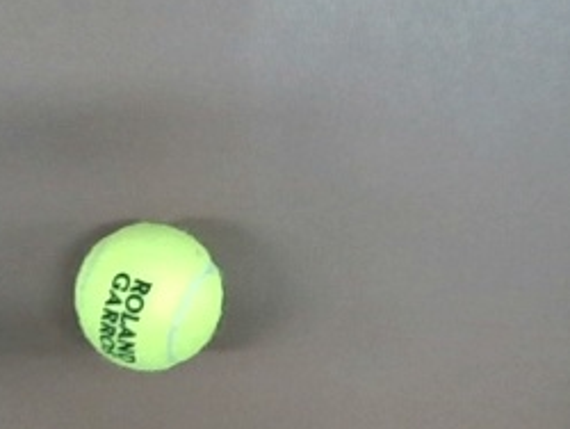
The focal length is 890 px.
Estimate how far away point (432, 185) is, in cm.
43.7
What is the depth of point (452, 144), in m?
0.431
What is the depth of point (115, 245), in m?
0.396
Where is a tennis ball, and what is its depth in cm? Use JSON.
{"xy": [147, 293], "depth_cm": 38.5}
